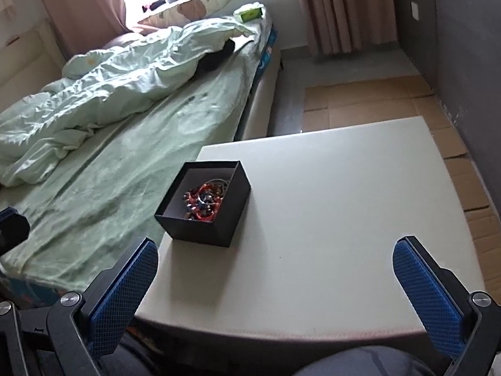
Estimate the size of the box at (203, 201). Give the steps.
True size: about 12.9 cm
Edge pixels: (188, 241), (219, 160)
Size in pixels = sqrt((219 - 188)^2 + (241 - 160)^2) = 87 px
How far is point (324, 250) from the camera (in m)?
0.322
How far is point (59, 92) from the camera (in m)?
1.058
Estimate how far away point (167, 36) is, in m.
1.251
